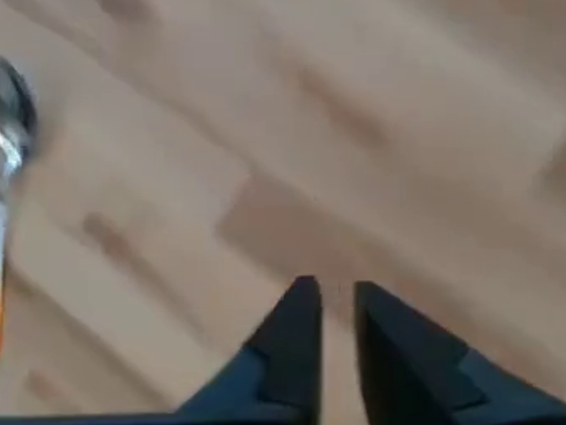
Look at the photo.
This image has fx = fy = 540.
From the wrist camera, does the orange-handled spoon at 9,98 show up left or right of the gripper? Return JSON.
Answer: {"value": "left"}
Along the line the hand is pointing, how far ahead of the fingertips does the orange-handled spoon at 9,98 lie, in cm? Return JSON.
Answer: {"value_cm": 19.5}
